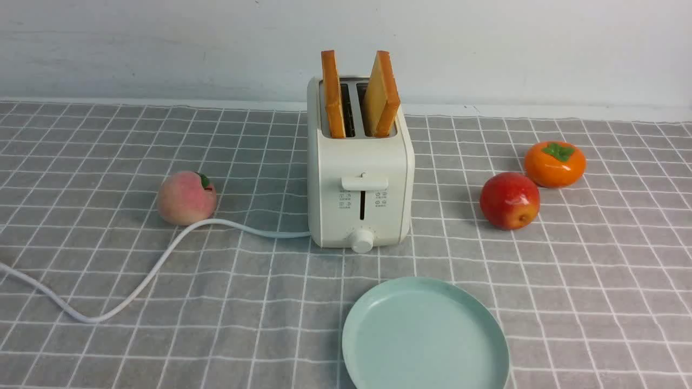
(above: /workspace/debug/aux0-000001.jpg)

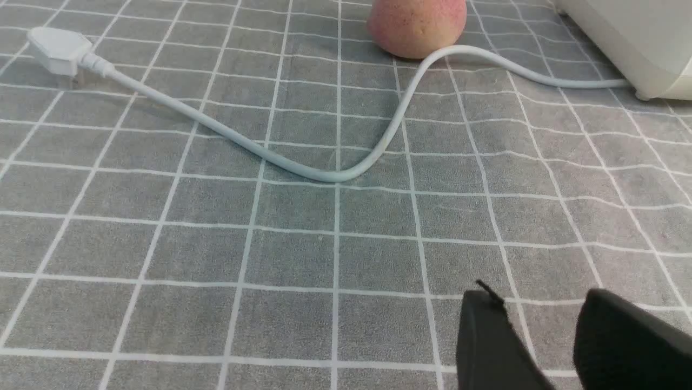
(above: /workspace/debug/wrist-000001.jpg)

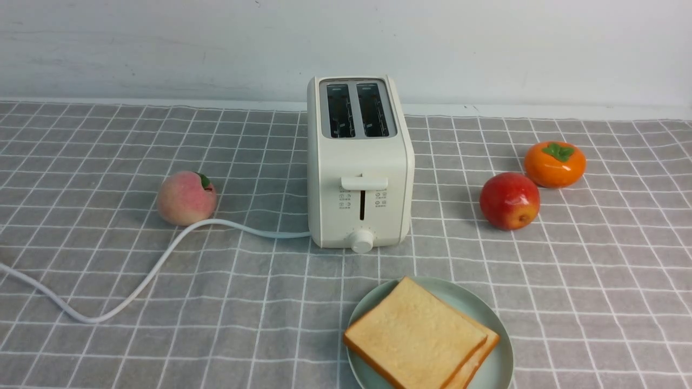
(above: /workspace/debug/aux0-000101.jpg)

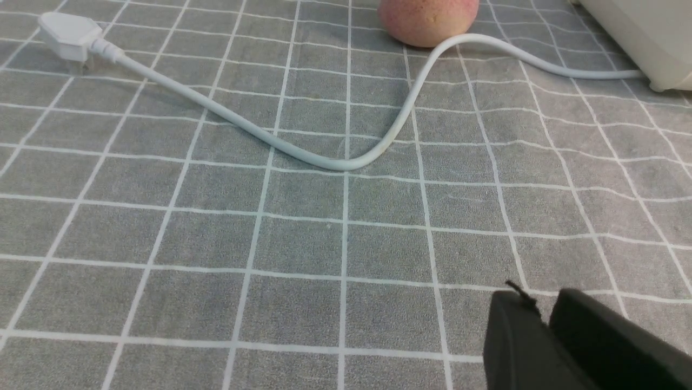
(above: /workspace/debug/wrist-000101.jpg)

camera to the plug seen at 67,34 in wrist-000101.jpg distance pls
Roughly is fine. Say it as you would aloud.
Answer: Thirty centimetres
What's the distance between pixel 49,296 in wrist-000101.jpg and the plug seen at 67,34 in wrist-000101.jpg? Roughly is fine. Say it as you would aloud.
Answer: Nineteen centimetres
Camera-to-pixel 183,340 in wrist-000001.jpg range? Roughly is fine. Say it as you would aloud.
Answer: Twenty centimetres
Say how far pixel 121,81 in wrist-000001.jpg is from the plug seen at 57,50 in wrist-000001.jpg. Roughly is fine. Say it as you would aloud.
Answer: Five centimetres
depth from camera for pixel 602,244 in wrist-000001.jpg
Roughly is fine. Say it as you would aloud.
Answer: Twenty-eight centimetres
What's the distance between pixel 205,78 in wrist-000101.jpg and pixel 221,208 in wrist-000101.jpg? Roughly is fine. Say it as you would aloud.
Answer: Twelve centimetres
